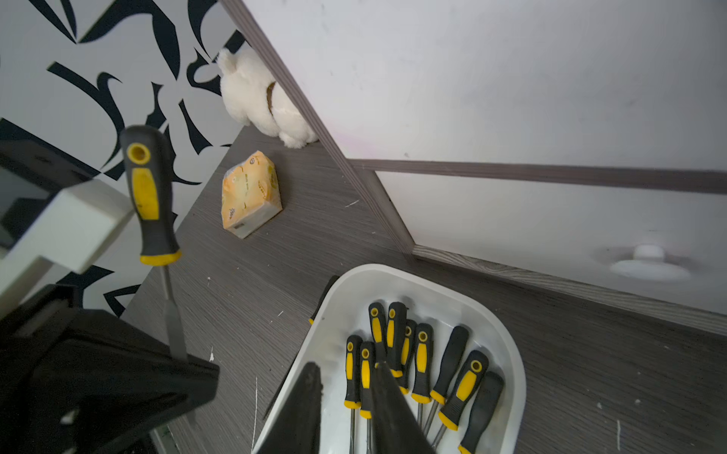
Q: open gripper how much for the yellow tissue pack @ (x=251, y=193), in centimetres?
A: 11.3 centimetres
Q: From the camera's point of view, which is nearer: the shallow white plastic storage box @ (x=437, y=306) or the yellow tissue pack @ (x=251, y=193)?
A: The shallow white plastic storage box
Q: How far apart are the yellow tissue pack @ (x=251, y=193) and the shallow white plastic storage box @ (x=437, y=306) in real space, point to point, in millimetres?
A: 337 millimetres
